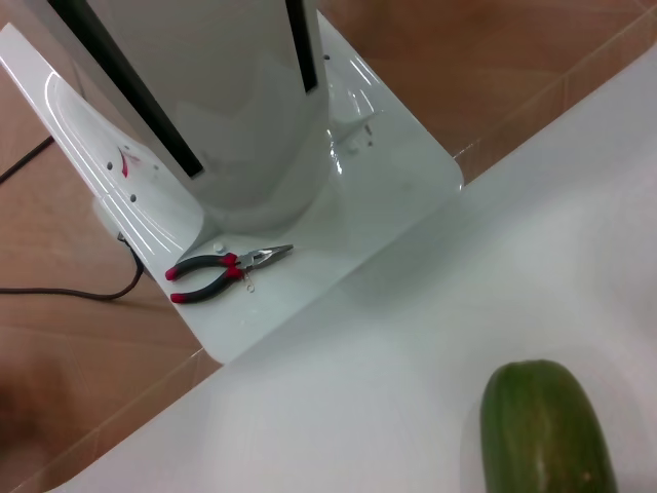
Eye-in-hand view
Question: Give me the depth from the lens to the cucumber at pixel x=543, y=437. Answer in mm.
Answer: Around 203 millimeters.

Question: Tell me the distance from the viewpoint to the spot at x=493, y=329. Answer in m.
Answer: Around 0.256 meters.

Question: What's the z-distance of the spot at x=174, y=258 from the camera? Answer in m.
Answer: Around 0.779 meters.

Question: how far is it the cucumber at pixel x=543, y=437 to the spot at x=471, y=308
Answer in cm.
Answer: Around 6.7 centimeters.

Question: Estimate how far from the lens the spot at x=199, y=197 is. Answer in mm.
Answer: Around 684 millimeters.

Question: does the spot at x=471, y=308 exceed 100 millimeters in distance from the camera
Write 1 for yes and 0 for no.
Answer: 1

